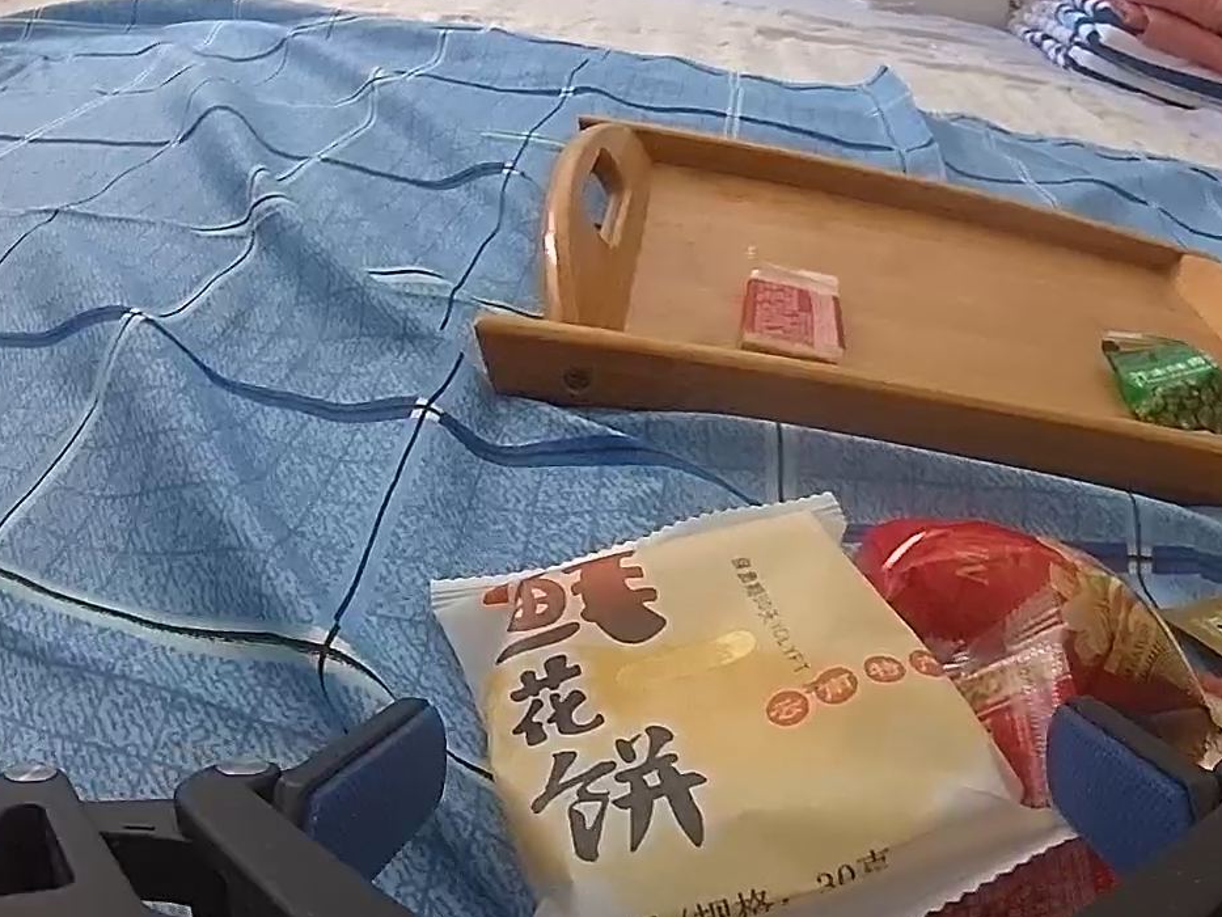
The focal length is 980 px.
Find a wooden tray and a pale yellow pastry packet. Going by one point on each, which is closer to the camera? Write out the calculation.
Wooden tray: pixel (980, 305), depth ≈ 41.2 cm
Pale yellow pastry packet: pixel (740, 772), depth ≈ 14.9 cm
Comparison: 14.9 < 41.2
Answer: pale yellow pastry packet
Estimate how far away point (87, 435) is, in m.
0.222
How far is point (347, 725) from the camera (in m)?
0.168
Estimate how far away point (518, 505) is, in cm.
24.3
